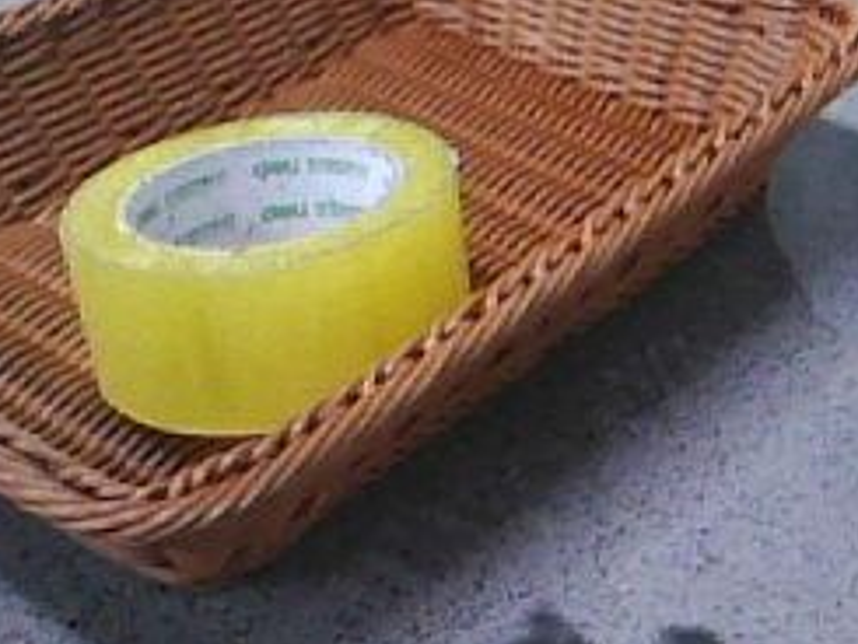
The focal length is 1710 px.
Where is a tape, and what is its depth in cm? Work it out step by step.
Location: (253, 264)
Endpoints: (81, 318), (461, 223)
Apparent span = √((461 − 81)² + (318 − 223)²) = 392 px
Real span ≈ 10.6 cm
Distance = focal length × real span / apparent span = 1710 × 10.6 / 392 = 46.2 cm
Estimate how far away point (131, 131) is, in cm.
61.0
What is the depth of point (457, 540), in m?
0.47
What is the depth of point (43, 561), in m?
0.46
